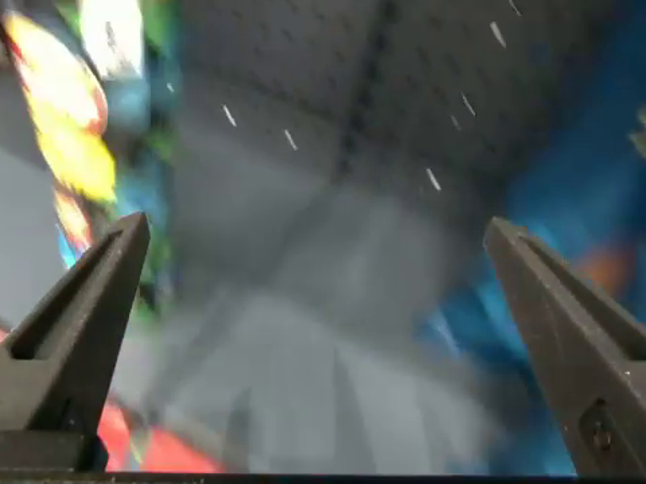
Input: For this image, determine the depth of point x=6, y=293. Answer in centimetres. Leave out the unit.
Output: 28.7
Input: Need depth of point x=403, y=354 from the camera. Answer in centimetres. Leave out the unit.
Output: 33.0
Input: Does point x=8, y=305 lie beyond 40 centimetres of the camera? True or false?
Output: False
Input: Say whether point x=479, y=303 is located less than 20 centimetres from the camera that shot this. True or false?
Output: False
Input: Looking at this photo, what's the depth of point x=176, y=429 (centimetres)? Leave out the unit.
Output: 24.9
